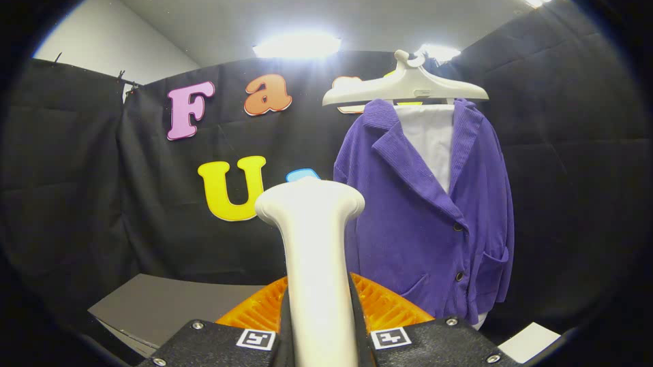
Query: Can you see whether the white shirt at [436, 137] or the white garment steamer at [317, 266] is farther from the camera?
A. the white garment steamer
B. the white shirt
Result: B. the white shirt
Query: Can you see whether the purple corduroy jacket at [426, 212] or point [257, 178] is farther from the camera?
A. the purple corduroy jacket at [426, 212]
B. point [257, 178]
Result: B. point [257, 178]
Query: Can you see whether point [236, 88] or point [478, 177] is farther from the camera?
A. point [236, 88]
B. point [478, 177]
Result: A. point [236, 88]
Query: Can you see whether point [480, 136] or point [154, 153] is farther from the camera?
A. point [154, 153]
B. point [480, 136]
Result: A. point [154, 153]
